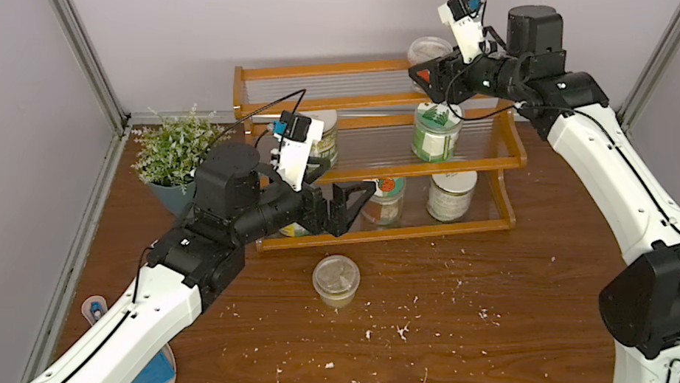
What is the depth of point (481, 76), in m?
0.73
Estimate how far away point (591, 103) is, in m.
0.61
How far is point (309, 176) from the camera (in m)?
0.76
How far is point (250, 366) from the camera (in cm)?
88.0
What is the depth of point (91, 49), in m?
1.12
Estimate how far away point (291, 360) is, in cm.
88.0
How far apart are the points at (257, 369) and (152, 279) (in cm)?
41.4
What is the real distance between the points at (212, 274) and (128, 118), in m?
0.85
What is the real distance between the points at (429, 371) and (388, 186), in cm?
32.2
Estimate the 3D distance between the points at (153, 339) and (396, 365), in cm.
49.1
